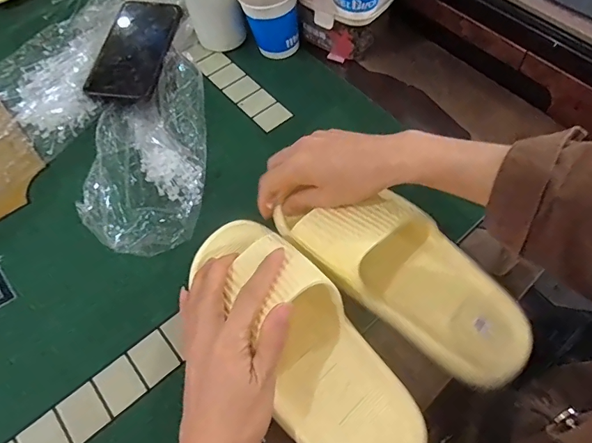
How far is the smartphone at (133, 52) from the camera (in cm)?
52.7
